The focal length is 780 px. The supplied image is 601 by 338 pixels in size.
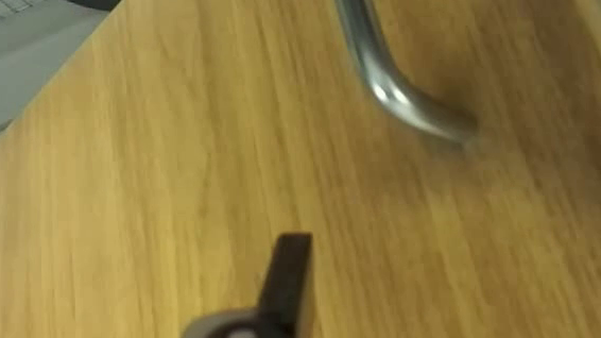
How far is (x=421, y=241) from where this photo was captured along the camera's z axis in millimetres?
170

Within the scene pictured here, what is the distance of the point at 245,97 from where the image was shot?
230 millimetres

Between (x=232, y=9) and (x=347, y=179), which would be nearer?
(x=347, y=179)

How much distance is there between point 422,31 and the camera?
7.16 inches

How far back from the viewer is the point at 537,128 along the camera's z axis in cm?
15.3

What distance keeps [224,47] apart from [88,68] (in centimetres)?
9.1

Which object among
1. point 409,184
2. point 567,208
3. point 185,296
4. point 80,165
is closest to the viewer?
point 567,208

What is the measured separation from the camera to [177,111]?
258mm

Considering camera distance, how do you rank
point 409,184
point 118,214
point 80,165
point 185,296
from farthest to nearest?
1. point 80,165
2. point 118,214
3. point 185,296
4. point 409,184

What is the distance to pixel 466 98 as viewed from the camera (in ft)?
0.551

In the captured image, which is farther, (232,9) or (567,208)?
(232,9)

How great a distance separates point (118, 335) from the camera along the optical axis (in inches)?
10.19

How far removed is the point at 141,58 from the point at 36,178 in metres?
0.080

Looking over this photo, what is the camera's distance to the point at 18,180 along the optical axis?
0.342 metres

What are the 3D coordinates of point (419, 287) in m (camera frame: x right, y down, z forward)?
(0.026, 0.026, 0.167)

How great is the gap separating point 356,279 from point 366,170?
2.6cm

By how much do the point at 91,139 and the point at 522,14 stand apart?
188 mm

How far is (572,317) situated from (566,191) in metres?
0.024

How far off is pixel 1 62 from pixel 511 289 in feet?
3.311

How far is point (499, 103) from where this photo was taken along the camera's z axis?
0.527ft

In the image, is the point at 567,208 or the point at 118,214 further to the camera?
the point at 118,214

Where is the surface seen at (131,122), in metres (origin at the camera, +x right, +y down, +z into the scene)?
(-0.059, -0.016, 0.279)

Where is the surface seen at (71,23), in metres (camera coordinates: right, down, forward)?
(-0.289, -0.185, 1.022)
